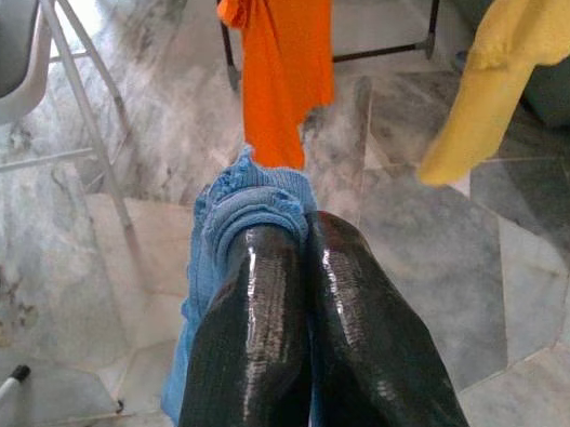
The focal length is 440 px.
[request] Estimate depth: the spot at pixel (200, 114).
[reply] 107.6 centimeters
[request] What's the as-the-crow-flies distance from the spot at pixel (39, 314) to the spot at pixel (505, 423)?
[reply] 88.9 centimeters
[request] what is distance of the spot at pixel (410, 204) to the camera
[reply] 96.0 centimeters
